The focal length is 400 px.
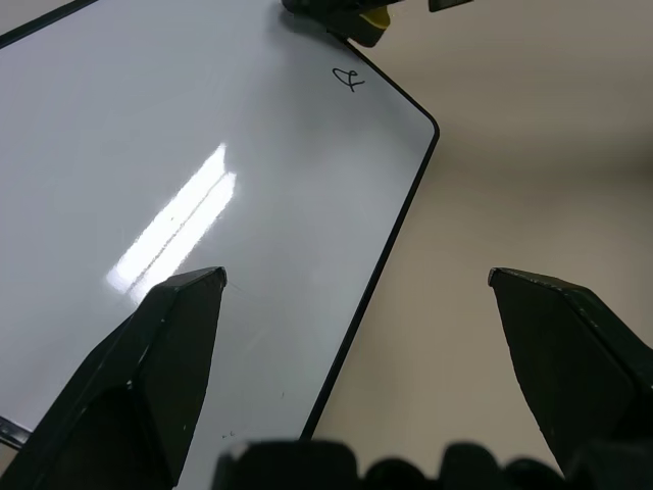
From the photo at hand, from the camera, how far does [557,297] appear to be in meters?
0.08

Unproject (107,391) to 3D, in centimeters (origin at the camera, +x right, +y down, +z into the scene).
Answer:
(-3.2, 2.1, 5.8)

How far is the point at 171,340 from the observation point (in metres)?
0.07

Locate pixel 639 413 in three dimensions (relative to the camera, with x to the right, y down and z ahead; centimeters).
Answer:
(4.6, 2.5, 5.9)

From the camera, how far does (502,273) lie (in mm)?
100

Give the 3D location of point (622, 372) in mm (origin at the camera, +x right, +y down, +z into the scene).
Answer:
(45, 19, 61)

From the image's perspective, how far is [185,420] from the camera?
74mm

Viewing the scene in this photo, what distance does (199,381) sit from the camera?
84 mm

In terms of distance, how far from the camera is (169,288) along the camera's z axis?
0.07 m

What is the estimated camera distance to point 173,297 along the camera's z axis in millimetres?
73

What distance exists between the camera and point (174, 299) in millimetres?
72

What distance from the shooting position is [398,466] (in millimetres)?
56
